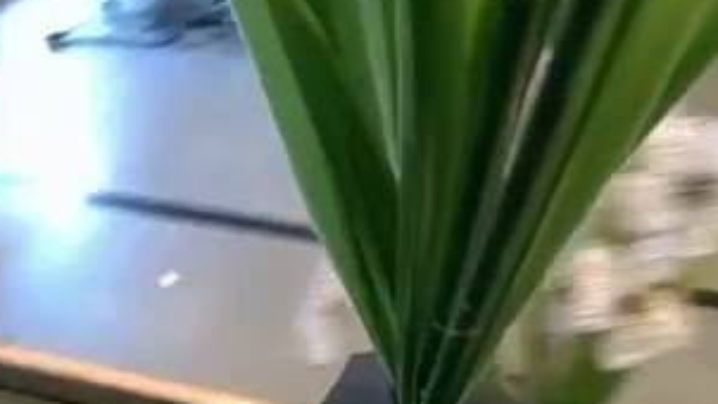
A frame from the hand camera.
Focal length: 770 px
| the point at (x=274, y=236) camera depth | 2150 mm |
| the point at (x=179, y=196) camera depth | 2331 mm |
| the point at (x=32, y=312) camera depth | 1918 mm |
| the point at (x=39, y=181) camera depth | 2414 mm |
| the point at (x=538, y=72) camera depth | 81 mm |
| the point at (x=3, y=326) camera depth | 1880 mm |
